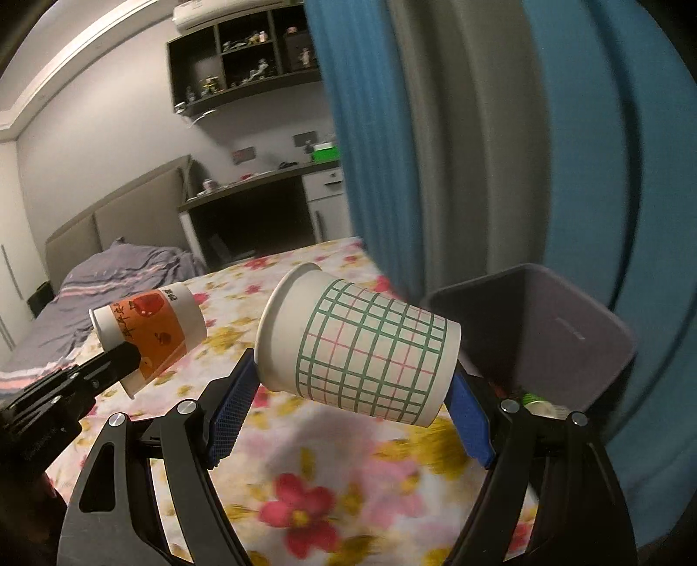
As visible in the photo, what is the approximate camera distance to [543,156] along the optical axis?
11.16 inches

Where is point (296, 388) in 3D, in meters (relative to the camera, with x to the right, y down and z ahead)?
(-0.021, 0.042, 0.104)

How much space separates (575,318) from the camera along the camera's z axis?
29.0 cm

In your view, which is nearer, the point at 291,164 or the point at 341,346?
the point at 341,346

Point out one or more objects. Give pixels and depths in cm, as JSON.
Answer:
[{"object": "grid cup", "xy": [362, 353], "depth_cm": 9.6}, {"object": "bin", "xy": [566, 321], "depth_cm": 30.7}]

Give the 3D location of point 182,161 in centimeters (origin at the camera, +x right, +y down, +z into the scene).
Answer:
(-115.7, -86.8, 148.8)

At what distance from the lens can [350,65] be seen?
2.353 ft

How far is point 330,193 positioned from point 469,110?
1111mm

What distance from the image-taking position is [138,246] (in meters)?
1.391

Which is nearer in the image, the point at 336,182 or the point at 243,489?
the point at 243,489

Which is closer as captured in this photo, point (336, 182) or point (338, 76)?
point (338, 76)

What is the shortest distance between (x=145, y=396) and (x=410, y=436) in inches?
14.83

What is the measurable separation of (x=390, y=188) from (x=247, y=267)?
45.5 cm

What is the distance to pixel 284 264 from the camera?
24.67 inches

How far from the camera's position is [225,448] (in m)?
0.068

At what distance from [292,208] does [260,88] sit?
0.916 m

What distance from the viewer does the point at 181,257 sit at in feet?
4.457

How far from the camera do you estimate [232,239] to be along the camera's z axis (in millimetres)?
1673
